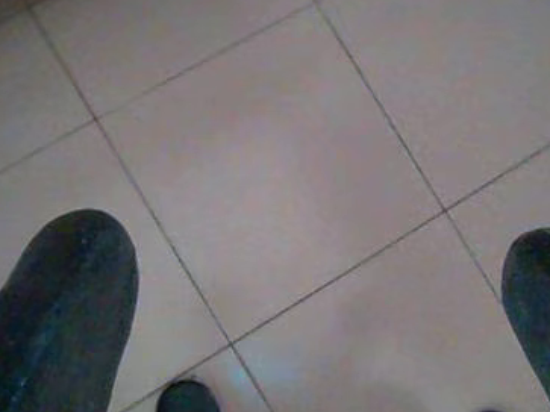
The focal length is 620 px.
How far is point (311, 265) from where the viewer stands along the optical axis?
2.293 ft

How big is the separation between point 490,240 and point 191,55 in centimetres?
41.2

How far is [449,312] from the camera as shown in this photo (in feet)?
2.30

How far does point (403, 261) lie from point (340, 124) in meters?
0.18

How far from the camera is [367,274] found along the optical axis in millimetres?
702

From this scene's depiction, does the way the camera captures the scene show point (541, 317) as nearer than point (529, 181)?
Yes

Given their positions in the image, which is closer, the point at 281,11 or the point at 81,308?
the point at 81,308

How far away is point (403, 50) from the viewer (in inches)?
29.10

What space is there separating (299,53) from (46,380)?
0.70 metres

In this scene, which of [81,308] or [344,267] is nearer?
[81,308]

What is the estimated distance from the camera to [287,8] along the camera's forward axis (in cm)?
73.7

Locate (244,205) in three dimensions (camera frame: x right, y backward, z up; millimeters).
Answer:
(-35, -704, 0)

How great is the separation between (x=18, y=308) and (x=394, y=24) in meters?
0.73

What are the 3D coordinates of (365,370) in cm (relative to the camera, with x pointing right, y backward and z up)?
(10.3, -68.6, -18.7)

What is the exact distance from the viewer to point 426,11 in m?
0.75

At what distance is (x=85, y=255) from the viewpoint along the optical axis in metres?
0.09

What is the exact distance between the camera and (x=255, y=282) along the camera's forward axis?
692mm

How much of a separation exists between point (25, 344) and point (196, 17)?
70.6cm

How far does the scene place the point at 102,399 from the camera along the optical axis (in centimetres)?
8.8

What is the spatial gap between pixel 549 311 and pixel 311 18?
0.69 meters

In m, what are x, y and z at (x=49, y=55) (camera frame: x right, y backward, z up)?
(-0.256, -0.709, 0.171)
